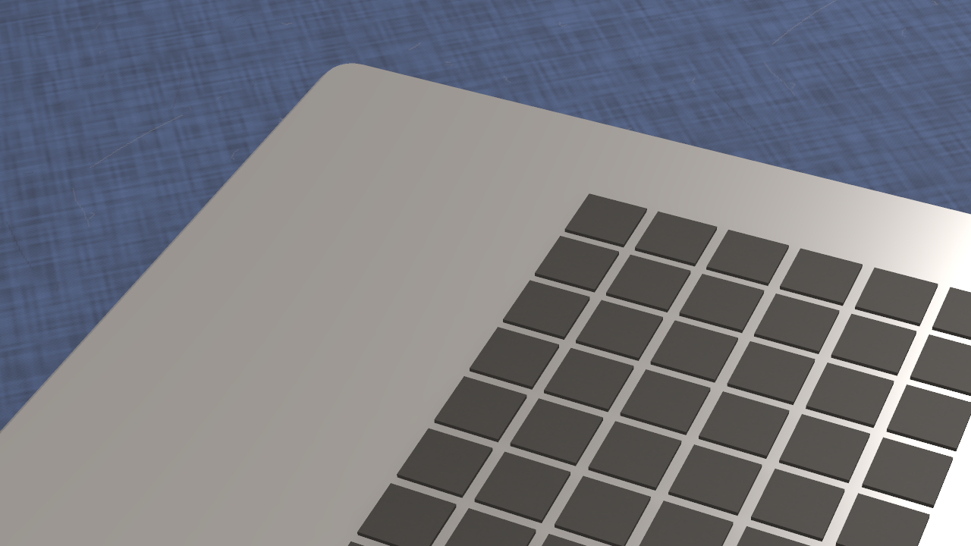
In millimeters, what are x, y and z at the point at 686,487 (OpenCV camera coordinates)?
(44, 47, 457)

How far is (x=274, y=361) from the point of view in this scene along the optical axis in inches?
19.42

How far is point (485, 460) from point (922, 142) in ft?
0.591

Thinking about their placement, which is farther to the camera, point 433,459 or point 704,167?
point 704,167

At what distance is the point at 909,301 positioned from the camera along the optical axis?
503mm

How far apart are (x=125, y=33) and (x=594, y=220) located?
17.6cm

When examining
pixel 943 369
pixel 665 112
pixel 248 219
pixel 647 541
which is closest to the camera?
pixel 647 541

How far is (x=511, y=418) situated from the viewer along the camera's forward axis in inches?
18.71

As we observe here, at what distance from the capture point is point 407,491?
1.502 ft

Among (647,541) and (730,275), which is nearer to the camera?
(647,541)

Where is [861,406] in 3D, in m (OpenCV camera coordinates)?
(0.086, 0.030, 0.476)

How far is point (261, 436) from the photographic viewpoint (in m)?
0.474

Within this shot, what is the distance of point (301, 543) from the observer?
448mm

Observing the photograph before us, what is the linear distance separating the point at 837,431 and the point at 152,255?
0.611 feet

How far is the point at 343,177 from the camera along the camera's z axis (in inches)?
21.60

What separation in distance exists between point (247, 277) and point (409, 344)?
0.049 m

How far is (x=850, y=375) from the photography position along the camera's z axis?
1.587 feet

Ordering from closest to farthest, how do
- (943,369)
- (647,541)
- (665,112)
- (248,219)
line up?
(647,541)
(943,369)
(248,219)
(665,112)

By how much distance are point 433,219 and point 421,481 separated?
0.095 metres

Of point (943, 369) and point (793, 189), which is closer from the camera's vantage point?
point (943, 369)

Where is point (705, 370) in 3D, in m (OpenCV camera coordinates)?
(0.051, 0.023, 0.486)

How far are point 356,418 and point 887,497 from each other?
0.121 m

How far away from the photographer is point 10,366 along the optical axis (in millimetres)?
512
